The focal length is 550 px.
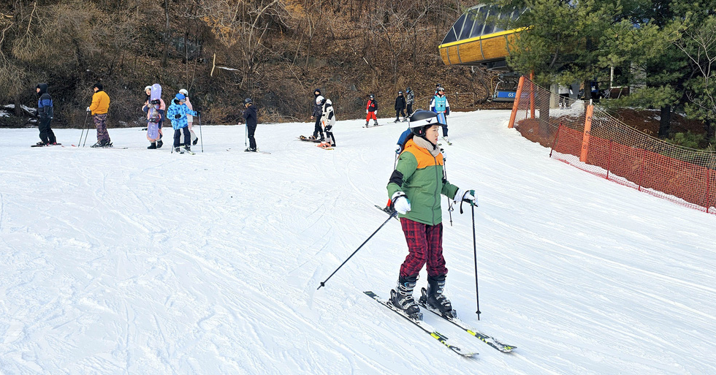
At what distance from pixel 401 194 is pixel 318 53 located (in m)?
32.2

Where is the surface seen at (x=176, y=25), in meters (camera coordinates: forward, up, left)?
(29.85, 8.92, 10.00)

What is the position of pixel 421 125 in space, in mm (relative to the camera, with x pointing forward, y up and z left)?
(4339, 487, -493)

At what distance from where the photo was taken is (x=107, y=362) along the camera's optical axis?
10.7 ft

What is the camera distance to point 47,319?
149 inches

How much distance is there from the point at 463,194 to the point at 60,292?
3392 mm

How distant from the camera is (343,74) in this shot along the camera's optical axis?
34178 mm

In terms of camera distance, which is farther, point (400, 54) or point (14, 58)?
point (400, 54)

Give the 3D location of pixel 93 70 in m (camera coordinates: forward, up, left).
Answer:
(24.95, 5.43, 12.26)

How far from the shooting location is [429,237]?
4434 mm

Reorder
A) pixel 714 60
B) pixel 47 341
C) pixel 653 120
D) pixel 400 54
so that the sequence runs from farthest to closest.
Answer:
pixel 400 54
pixel 653 120
pixel 714 60
pixel 47 341

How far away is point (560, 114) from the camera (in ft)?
53.4

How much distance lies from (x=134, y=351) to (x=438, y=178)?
256 cm

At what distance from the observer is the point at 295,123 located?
76.0 feet

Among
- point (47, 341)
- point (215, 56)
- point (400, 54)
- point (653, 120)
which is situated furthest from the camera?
point (400, 54)

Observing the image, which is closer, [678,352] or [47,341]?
[47,341]

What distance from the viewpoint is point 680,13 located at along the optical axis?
16304 millimetres

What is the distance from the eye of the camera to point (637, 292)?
5.85 metres

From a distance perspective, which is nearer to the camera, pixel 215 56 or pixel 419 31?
pixel 215 56

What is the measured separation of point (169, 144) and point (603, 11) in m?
12.2

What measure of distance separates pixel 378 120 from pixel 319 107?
9.78 m

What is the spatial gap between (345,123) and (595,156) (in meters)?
11.5

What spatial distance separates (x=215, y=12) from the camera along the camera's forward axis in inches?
1153
